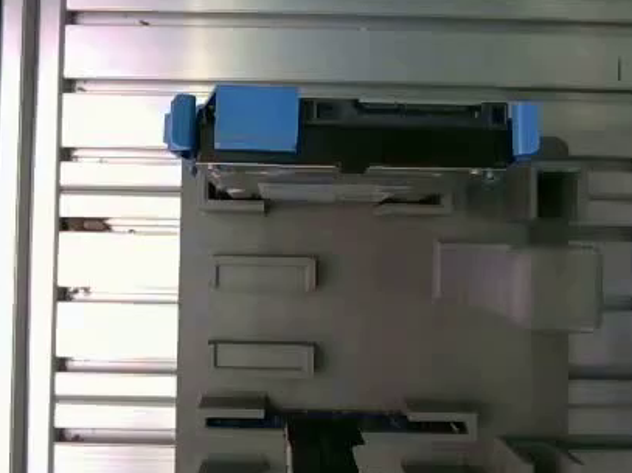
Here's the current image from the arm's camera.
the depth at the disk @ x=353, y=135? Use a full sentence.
Along the camera's viewing axis, the disk @ x=353, y=135 is 7.8 in out.
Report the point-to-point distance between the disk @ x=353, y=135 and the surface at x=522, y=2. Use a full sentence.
The surface at x=522, y=2 lies at a distance from the disk @ x=353, y=135 of about 8.7 in.
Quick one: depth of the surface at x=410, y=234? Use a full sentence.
The range from the camera to the surface at x=410, y=234 is 13.6 in.
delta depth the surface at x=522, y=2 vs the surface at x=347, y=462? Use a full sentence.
Depth-wise, the surface at x=522, y=2 exceeds the surface at x=347, y=462 by 9.0 in.
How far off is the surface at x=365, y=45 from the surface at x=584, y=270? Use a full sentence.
The surface at x=365, y=45 lies at a distance from the surface at x=584, y=270 of about 7.7 in.
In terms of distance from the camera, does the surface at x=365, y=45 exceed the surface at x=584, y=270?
yes
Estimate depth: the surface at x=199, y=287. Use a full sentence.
The camera sees the surface at x=199, y=287 at a depth of 13.4 in.
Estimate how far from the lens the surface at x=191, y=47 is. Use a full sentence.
Looking through the camera, the surface at x=191, y=47 is about 13.7 in away.
